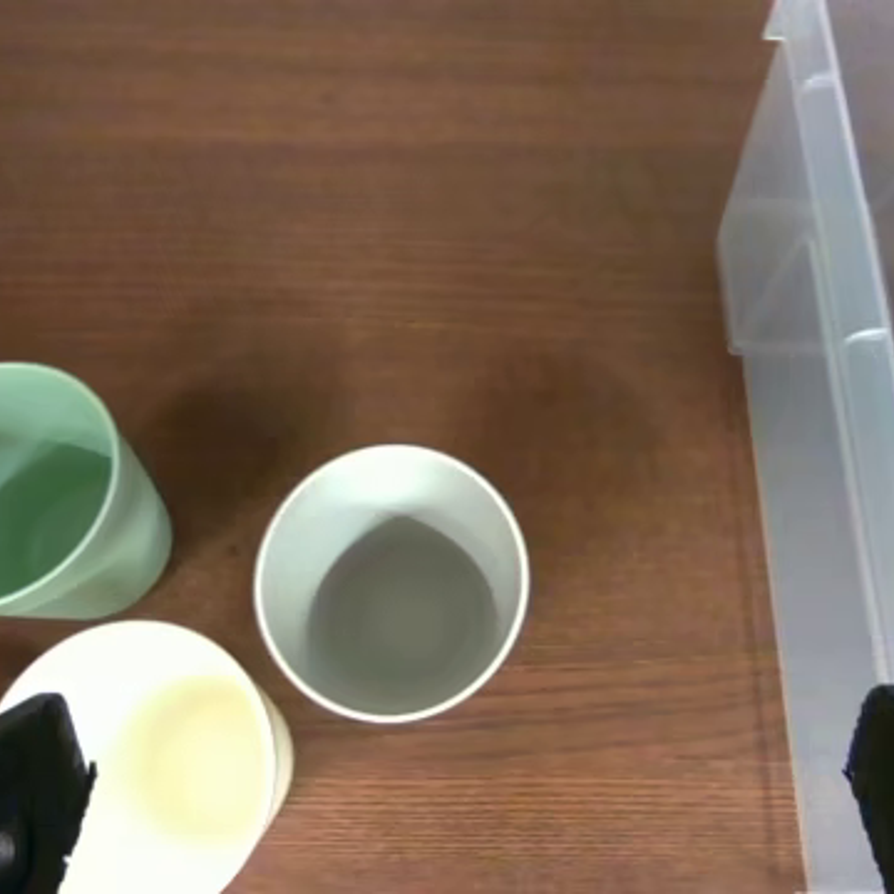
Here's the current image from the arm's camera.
how far left-right is the white cup at pixel [393, 562] relative to the hand Answer: left: 1.2 inches
Measure the gap from the fingertips to the green cup at pixel [8, 522]. Answer: around 10.5 inches
How far does the hand have to reach forward to get level with the white cup at pixel [393, 562]? Answer: around 7.3 inches
